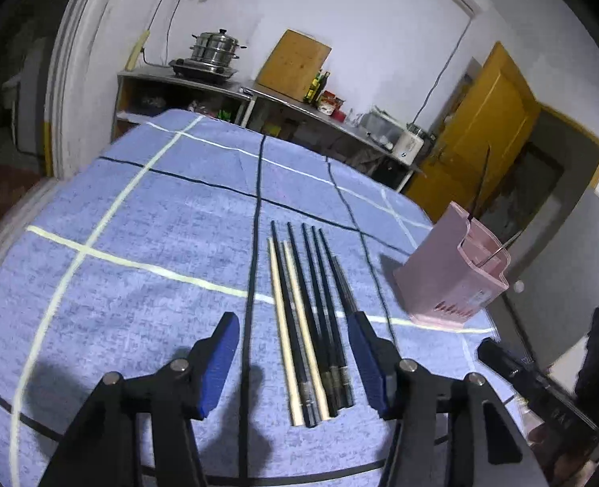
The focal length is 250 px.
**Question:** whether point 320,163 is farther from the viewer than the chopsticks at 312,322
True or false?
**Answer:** true

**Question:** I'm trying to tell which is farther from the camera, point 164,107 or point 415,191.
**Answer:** point 415,191

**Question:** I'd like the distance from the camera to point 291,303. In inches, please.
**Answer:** 9 in

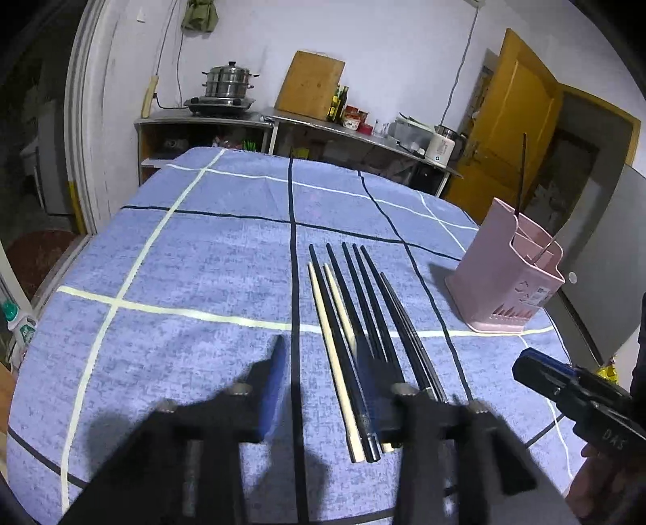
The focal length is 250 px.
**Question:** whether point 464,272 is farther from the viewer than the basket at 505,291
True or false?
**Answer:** true

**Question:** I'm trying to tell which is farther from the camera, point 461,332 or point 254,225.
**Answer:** point 254,225

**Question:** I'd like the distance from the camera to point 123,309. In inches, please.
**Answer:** 6 in

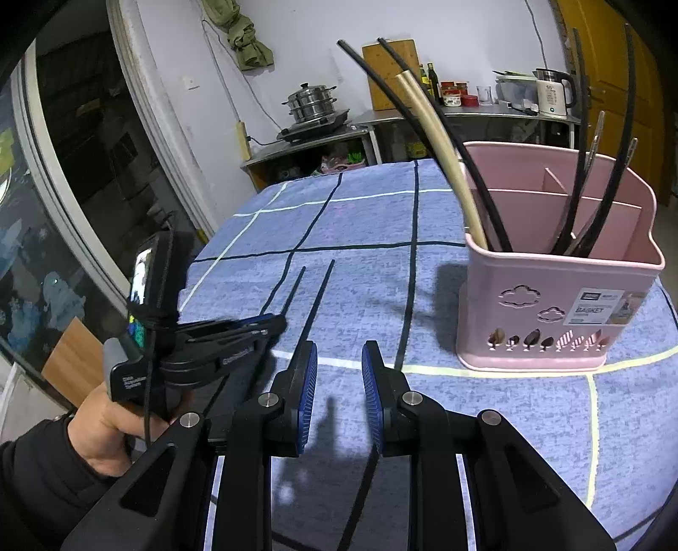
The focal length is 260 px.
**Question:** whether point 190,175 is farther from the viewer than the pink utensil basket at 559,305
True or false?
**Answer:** true

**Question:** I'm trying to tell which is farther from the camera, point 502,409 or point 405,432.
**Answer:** point 502,409

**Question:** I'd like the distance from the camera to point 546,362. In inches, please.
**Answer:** 6 in

